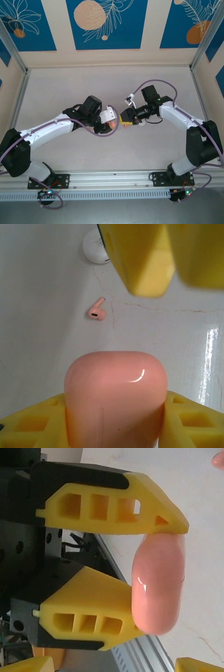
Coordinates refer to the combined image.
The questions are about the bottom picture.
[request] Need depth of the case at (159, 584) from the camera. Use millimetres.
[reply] Roughly 106 millimetres.
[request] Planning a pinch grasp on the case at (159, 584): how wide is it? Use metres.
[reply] Roughly 0.021 metres.
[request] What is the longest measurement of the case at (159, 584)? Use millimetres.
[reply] Roughly 43 millimetres.
